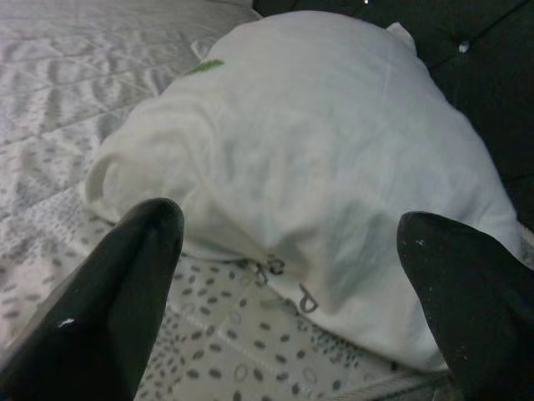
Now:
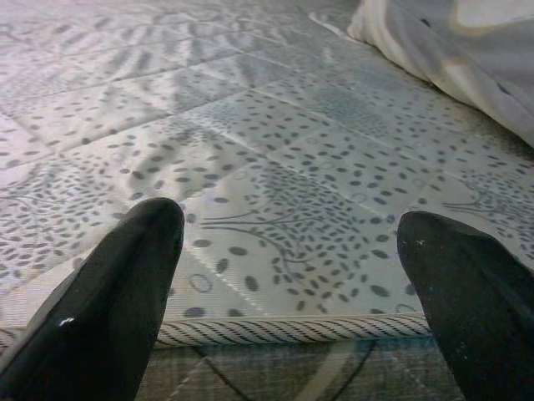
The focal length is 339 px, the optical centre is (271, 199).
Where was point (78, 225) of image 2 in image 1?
out of view
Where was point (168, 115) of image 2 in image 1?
[5, 218]
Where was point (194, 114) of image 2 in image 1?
[37, 213]
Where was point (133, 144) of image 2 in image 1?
out of view
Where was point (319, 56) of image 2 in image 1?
hidden
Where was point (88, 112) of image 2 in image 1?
out of view
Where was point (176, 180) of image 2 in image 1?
[3, 314]
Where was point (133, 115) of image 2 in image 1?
out of view
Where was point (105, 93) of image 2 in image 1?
out of view
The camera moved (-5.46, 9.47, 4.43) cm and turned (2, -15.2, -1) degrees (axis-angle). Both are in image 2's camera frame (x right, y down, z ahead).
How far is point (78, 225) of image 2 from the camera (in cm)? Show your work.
In image 1: out of view, so can't triangulate
Depth by eye ~ 17.5 cm
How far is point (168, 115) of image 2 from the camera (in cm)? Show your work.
In image 1: (5, 218)
Lens distortion: small
Corrected for the turn = (5, 218) rotated by (-2, 15.2, 1) degrees = (127, 223)
Parallax in y = 223 - 115 = 108 px
Pixels from centre = 223 - 199 = 24 px
Depth = (focal length * move down - pixels from centre * move ahead) / parallax = (339 * 9.47 - 24 * 4.43) / 108 = (3210.33 - 106.32) / 108 = 3104.01 / 108 = 28.7 cm
